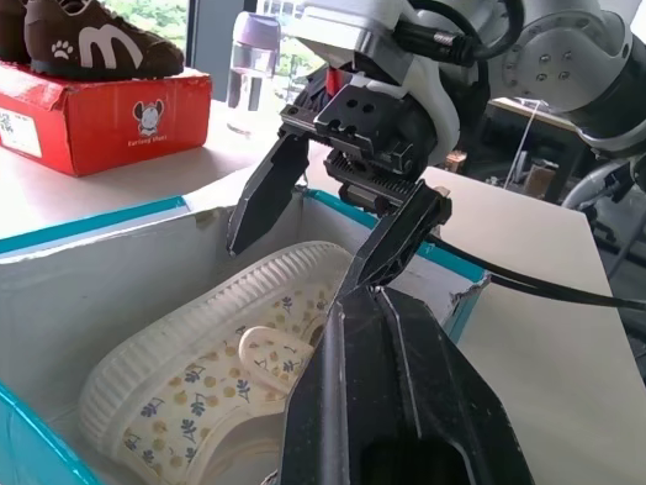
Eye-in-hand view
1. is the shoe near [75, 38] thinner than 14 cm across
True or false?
true
